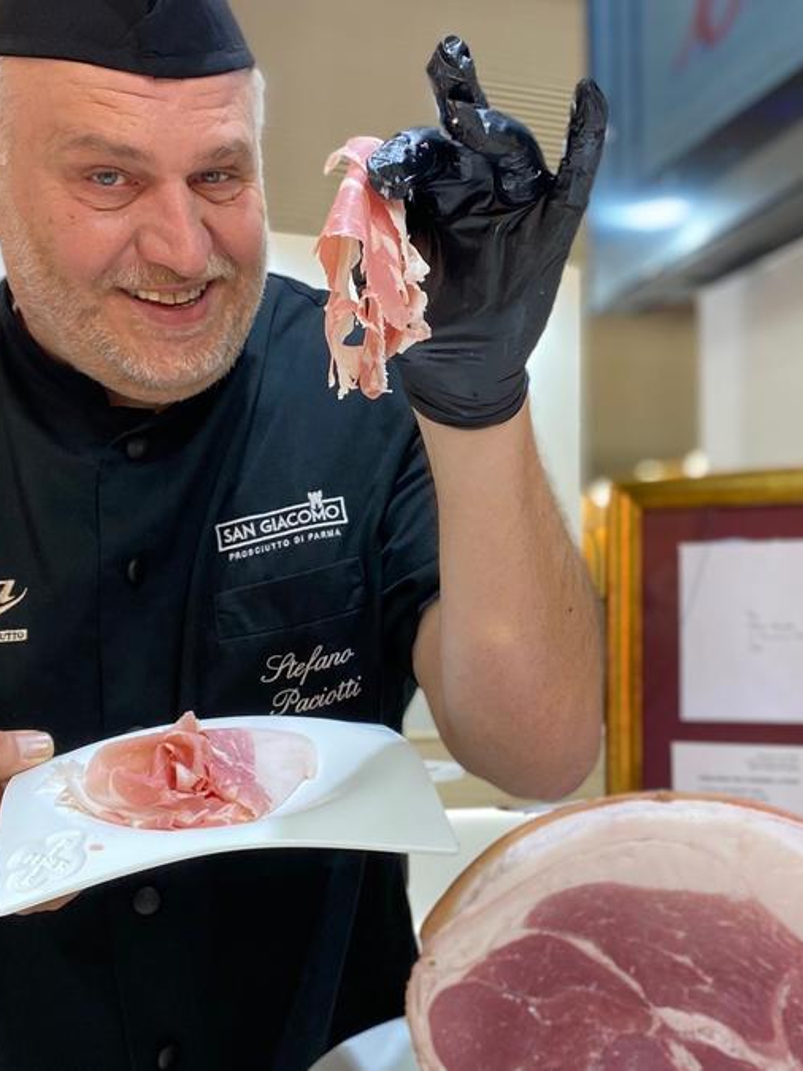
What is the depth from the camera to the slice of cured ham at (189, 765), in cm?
88.9
